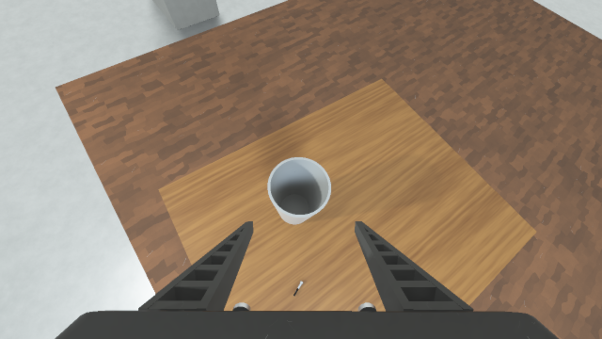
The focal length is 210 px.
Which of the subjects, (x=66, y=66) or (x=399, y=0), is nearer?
(x=399, y=0)

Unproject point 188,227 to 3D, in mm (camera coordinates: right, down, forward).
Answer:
(-170, 87, 323)

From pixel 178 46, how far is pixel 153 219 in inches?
15.02

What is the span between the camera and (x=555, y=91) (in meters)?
0.515

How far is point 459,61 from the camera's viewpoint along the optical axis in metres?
0.531

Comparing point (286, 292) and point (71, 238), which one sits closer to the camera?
point (286, 292)

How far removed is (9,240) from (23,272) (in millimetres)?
168

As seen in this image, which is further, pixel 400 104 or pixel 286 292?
pixel 400 104

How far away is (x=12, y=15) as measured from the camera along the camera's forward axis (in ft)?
4.806

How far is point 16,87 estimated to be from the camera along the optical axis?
1.239m

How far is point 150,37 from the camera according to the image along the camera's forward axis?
4.885 ft

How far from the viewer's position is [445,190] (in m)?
0.384

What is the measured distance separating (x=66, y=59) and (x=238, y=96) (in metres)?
1.723

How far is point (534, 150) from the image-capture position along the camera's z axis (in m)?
0.438

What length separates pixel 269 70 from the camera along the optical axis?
1.534 ft

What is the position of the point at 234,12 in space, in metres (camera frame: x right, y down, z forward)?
(-0.517, -1.221, 1.670)

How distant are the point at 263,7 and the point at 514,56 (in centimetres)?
177.2

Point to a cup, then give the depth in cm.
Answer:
(298, 189), 33.8 cm
